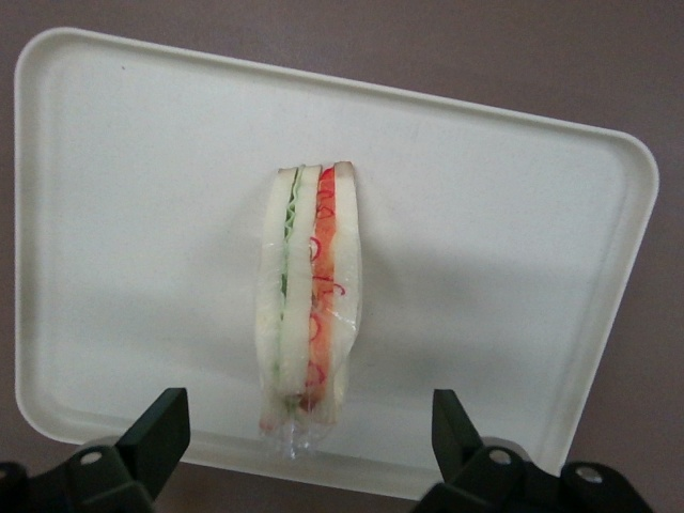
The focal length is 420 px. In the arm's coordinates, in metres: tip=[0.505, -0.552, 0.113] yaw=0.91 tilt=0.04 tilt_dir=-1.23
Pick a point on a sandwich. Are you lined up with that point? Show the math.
Sandwich: pixel (308, 321)
Going straight down, the gripper lands at: (318, 368)
Gap right in the image ≈ -0.006 m
Gap up in the image ≈ 0.019 m
Image right, in the arm's axes = (cos(yaw), sin(yaw)) = (cos(0.91), sin(0.91)) = (0.614, 0.790)
Image up, in the arm's axes = (-sin(yaw), cos(yaw)) = (-0.790, 0.614)
Move = gap right · image right + gap up · image up = -0.006 · (0.614, 0.790) + 0.019 · (-0.790, 0.614) = (-0.019, 0.007) m
Goal = tip + move = (0.505, -0.552) + (-0.019, 0.007) = (0.486, -0.545) m
Length of the move = √((-0.019)² + 0.007²) = 0.02025 m
Lined up (within 0.02 m)? 0.02025 ≥ 0.02, so no
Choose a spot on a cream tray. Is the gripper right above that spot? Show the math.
Cream tray: pixel (128, 193)
Going straight down, the gripper lands at: (318, 368)
Gap right in the image ≈ -0.125 m
Gap up in the image ≈ 0.076 m
Image right, in the arm's axes = (cos(yaw), sin(yaw)) = (cos(0.91), sin(0.91)) = (0.614, 0.790)
Image up, in the arm's axes = (-sin(yaw), cos(yaw)) = (-0.790, 0.614)
Move = gap right · image right + gap up · image up = -0.125 · (0.614, 0.790) + 0.076 · (-0.790, 0.614) = (-0.137, -0.052) m
Goal = tip + move = (0.505, -0.552) + (-0.137, -0.052) = (0.368, -0.604) m
Length of the move = √((-0.137)² + (-0.052)²) = 0.147 m
Lined up (within 0.02 m)? 0.147 ≥ 0.02, so no
